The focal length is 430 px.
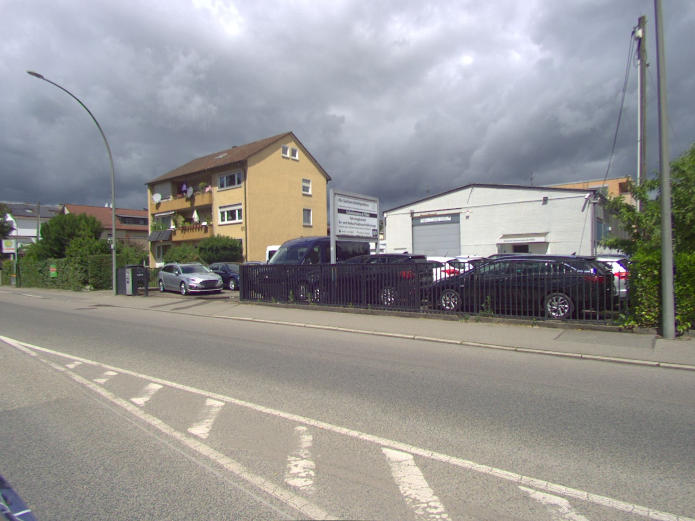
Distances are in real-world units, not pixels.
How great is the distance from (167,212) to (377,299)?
33.2m

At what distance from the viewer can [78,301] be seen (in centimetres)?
1971

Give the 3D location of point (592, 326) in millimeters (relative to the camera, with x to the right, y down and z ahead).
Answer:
(4936, 1298, 8959)

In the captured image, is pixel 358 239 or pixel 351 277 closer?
pixel 351 277

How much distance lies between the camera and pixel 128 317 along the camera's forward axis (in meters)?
13.0

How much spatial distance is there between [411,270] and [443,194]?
2280 centimetres

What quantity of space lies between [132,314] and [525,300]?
1171 cm

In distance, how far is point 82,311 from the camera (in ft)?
49.1

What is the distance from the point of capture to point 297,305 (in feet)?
46.6

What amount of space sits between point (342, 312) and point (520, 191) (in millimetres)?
21670

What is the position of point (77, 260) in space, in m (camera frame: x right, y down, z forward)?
(-15.36, -0.02, 24.05)

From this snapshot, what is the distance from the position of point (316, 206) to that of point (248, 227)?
8.37 m

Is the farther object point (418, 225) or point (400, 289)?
point (418, 225)

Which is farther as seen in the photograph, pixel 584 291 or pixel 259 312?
pixel 259 312

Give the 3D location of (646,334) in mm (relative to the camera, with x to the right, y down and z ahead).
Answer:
(5604, 1344, 8385)

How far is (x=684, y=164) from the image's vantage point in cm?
891

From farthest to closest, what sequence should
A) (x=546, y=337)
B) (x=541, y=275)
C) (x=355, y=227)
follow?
1. (x=355, y=227)
2. (x=541, y=275)
3. (x=546, y=337)

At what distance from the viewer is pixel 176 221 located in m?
38.8

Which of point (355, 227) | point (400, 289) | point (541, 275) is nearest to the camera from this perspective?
point (541, 275)

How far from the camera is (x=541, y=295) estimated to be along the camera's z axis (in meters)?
9.72

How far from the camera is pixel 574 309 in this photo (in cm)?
926

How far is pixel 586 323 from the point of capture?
9361 mm

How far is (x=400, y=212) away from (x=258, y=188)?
454 inches
